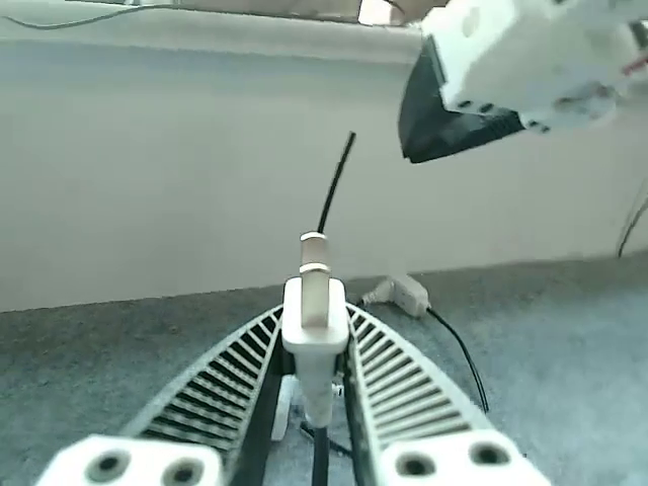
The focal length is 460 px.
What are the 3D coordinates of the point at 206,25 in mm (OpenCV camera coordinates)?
(-94, -174, 367)

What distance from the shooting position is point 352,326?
0.389ft

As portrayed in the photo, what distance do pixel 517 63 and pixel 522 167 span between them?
1.386 feet

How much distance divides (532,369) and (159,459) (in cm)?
39.4

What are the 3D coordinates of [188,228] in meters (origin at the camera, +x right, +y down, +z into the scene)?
(-0.133, -0.015, 0.450)

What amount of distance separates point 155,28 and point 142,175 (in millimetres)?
126

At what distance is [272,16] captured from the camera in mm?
386

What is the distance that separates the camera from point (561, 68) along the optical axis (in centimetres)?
16.9

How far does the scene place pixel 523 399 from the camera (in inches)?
14.23

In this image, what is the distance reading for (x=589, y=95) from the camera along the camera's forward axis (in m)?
0.18

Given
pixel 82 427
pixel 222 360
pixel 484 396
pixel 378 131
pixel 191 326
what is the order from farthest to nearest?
1. pixel 378 131
2. pixel 191 326
3. pixel 484 396
4. pixel 82 427
5. pixel 222 360

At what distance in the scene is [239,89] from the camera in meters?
0.41

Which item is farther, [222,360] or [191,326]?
[191,326]

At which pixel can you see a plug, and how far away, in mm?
(313,294), 114 mm

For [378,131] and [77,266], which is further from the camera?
[378,131]

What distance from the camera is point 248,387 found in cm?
9.7

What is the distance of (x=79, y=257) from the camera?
428 millimetres

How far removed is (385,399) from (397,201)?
17.24 inches
